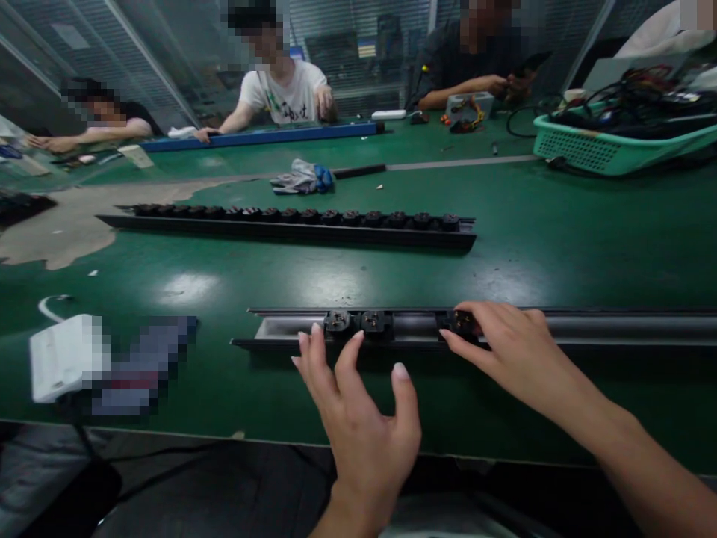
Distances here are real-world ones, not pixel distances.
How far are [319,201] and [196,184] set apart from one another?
50.0cm

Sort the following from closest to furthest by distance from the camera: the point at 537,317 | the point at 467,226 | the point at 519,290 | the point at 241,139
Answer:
the point at 537,317, the point at 519,290, the point at 467,226, the point at 241,139

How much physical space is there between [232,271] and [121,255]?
0.300m

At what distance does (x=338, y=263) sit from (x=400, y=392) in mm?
285

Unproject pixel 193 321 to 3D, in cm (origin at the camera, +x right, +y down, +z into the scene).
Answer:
(-24.3, 10.5, 35.3)

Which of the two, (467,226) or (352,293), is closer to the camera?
(352,293)

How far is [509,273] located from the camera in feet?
1.167

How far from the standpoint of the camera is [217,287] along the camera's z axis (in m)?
0.408

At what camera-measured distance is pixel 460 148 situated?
2.516ft

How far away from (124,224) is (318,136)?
2.577 ft

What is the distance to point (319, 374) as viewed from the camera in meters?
0.192

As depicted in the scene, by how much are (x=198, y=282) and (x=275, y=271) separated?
0.440 feet

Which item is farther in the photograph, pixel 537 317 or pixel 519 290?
pixel 519 290

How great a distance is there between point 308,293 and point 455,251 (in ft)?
0.868

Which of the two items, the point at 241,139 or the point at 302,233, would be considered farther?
the point at 241,139

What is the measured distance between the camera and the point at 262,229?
1.562 feet

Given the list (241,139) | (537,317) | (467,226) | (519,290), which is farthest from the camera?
(241,139)

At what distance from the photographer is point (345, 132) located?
0.967 meters

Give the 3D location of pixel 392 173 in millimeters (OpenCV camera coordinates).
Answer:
(100, -367, 690)

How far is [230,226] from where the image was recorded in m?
0.497

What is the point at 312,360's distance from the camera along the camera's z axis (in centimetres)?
20.1

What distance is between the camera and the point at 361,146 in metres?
0.915

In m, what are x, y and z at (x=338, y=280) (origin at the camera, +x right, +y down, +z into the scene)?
(-0.033, 0.027, 0.389)
